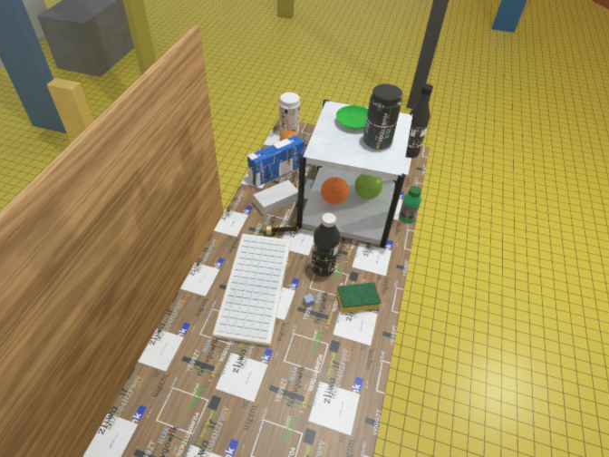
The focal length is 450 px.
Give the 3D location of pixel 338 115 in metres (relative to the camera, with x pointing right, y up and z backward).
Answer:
(0.084, 0.282, -1.136)

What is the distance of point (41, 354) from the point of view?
1.035m

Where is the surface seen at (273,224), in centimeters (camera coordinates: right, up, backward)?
(-8.6, 1.1, -122.7)

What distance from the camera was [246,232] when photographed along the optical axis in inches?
47.34

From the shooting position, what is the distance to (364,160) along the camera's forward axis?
1044 millimetres

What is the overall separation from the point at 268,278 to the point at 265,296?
50 mm

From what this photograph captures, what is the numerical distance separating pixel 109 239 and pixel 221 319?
43.4 cm

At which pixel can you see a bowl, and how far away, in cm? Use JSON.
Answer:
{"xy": [352, 116], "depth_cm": 115.4}

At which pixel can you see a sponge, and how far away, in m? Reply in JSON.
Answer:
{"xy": [358, 297], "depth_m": 1.049}

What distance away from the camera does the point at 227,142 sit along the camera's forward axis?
266.6 centimetres

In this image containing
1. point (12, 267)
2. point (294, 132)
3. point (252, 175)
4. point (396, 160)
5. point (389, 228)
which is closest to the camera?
point (12, 267)

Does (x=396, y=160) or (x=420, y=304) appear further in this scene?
(x=420, y=304)

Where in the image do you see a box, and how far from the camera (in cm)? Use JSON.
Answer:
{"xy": [275, 160], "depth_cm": 129.9}

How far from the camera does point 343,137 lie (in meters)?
1.101

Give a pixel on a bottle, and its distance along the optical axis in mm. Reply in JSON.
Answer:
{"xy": [325, 247], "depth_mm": 1034}

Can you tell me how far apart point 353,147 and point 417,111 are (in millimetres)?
362

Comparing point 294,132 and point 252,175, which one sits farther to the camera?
point 294,132

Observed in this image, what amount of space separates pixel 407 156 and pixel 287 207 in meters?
0.437

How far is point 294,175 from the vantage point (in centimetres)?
136.4

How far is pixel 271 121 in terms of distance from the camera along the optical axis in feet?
9.263

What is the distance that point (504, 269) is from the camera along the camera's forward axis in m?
2.123
